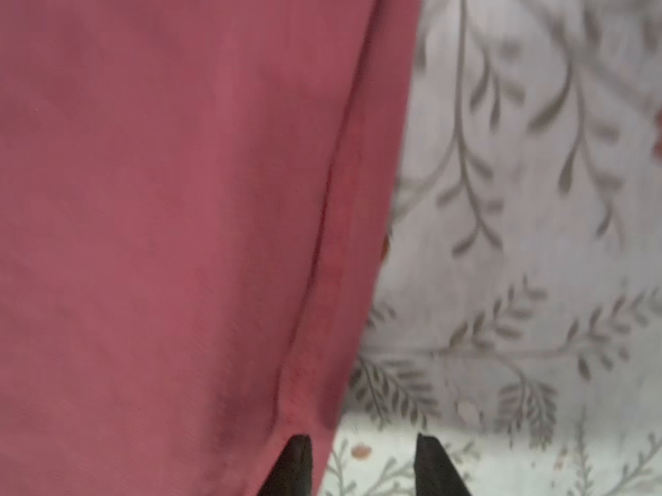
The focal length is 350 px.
**What horizontal-and-vertical displacement aligns the gripper with the red fabric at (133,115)?**
left: 5.8 centimetres / up: 7.7 centimetres

**how much further forward from the jaw tips to the red fabric**
3.5 centimetres

